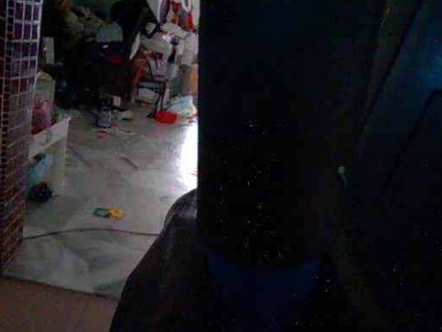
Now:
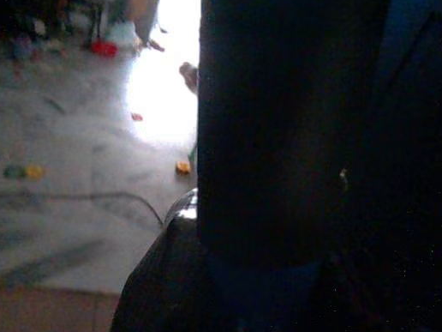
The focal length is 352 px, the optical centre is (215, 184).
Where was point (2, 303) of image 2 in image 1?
[98, 308]
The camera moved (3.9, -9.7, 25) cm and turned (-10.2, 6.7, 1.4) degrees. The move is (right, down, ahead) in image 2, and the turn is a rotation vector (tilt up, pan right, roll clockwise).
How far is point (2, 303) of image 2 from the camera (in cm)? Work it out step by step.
In image 1: (98, 308)
Lens distortion: small
With the camera's turn undone = (98, 308) rotated by (10.2, -6.7, -1.4) degrees = (59, 248)
Disparity in x = 59 - 2 = 57 px
Pixels from centre = 59 - 215 = -156 px
Depth = (focal length · move right - pixels from centre · move ahead) / disparity = (352 · 3.9 - (-156) · 25) / 57 = (1372.8 - (-3900)) / 57 = 5272.8 / 57 = 92.5 cm
